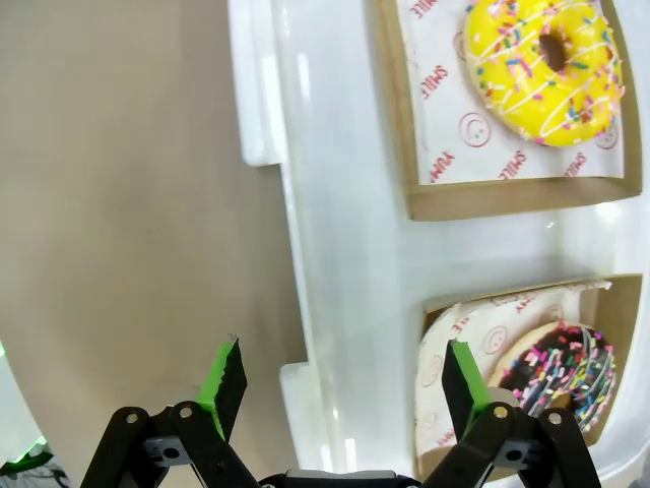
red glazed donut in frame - N
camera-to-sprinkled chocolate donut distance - 16.1 cm
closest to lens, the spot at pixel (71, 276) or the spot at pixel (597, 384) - the spot at pixel (597, 384)
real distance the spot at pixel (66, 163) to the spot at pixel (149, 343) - 12.1 cm
